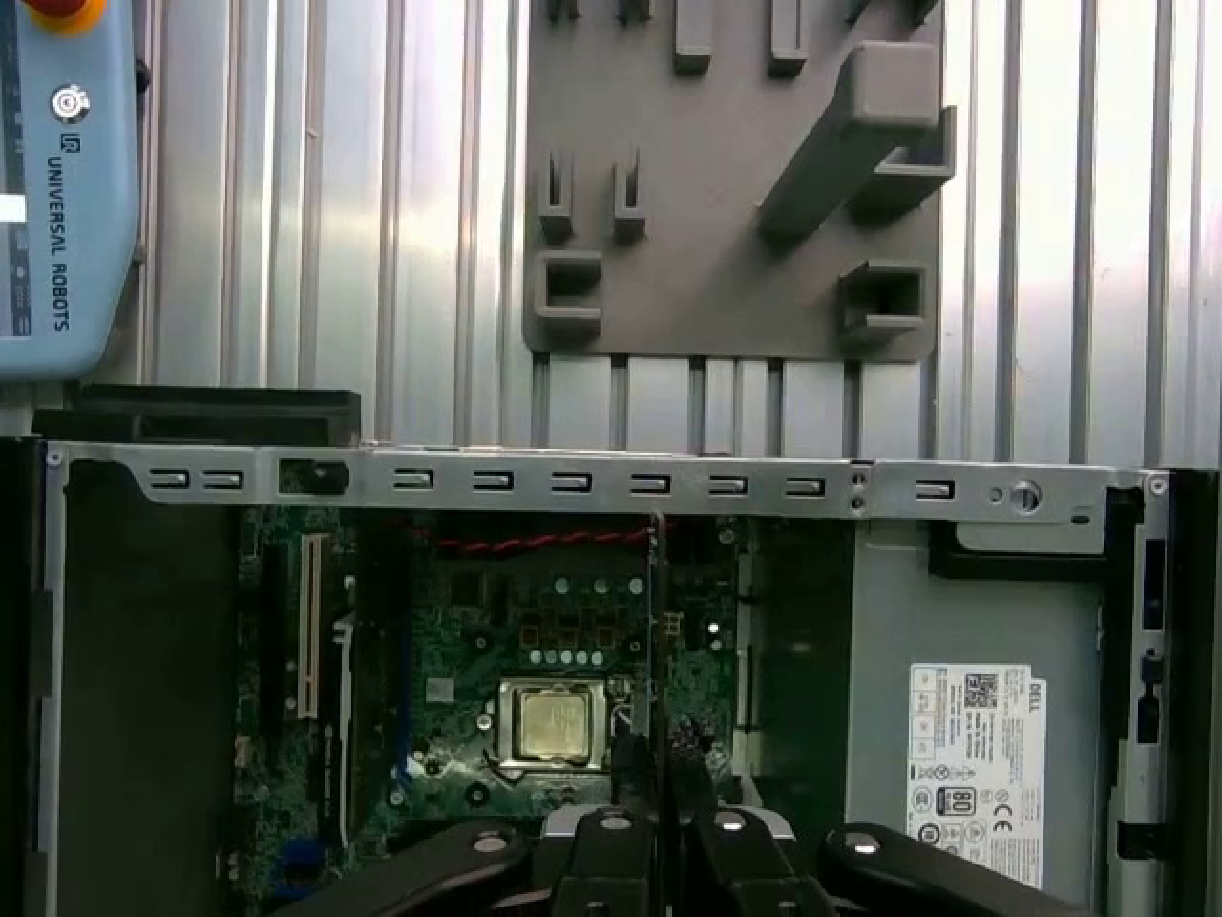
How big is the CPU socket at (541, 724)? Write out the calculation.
True span: about 5.3 cm
Opposite edges: (499, 724), (608, 724)
Span in the image = 608 - 499 = 109 px
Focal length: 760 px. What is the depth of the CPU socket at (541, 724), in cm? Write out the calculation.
Distance = focal length * true span / span in the image = 760 * 5.3 / 109 = 37.0 cm
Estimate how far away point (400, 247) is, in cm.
37.9
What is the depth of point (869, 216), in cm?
37.8
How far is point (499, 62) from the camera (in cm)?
37.9
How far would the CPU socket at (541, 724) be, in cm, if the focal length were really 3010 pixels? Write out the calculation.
Distance = focal length * true span / span in the image = 3010 * 5.3 / 109 = 146.4 cm
